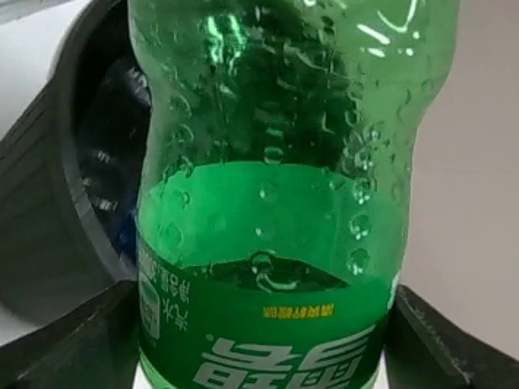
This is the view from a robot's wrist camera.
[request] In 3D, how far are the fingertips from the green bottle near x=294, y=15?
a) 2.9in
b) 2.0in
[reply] a)
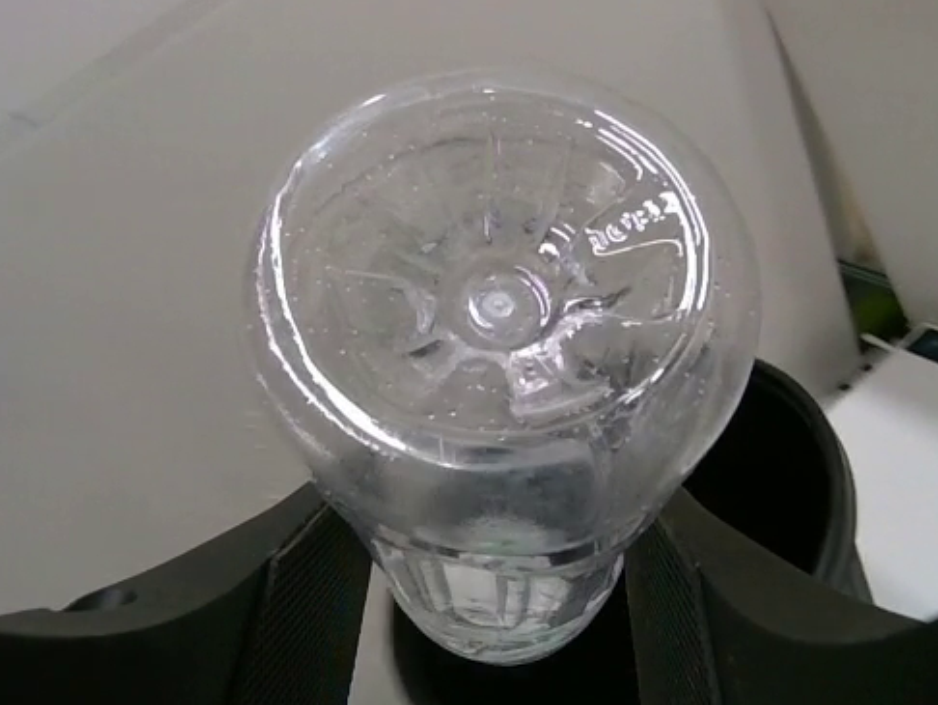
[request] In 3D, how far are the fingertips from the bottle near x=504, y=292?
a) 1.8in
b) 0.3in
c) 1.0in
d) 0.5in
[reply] a)
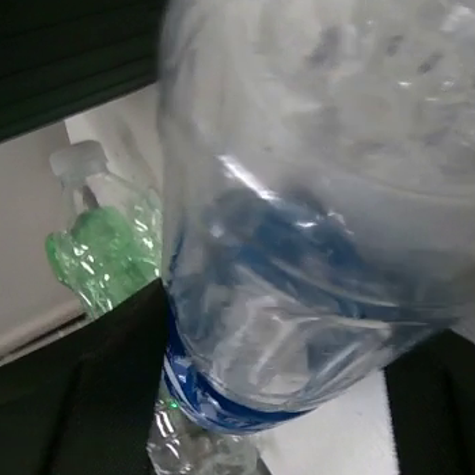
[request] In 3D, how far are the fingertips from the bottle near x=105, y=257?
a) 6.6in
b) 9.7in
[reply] b)
